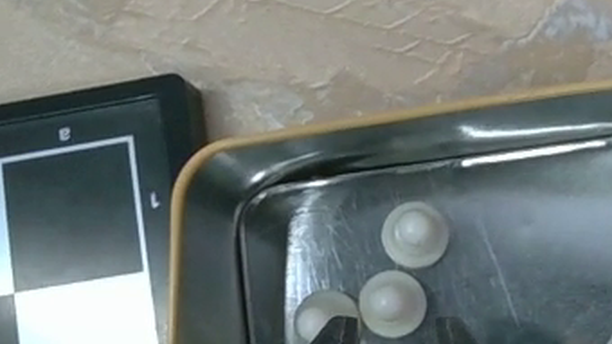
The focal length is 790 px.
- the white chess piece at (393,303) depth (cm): 18.7
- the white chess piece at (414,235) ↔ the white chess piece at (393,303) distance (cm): 1.7
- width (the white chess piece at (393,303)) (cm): 1.6
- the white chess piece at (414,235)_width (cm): 1.6
